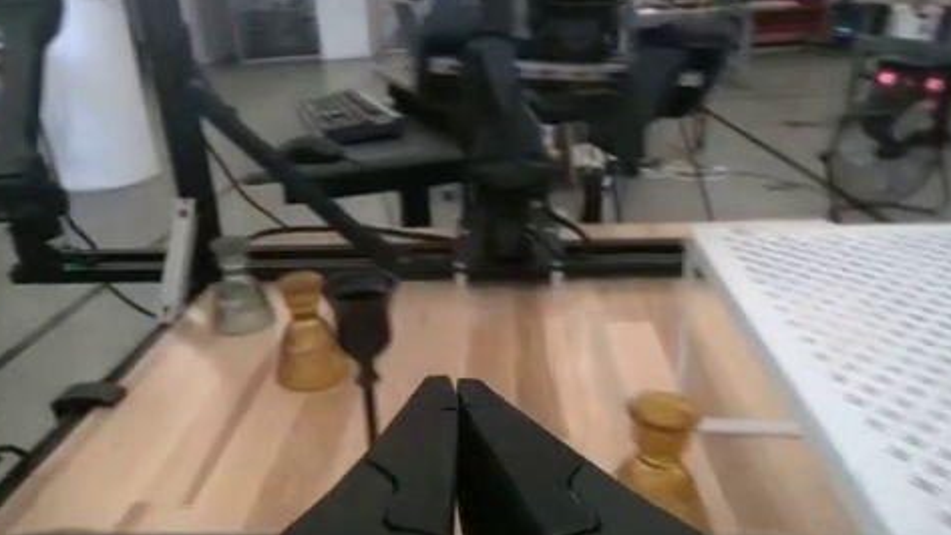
Distance from the claw tips to the white perforated stand near (889, 332) is estimated at 280 mm.
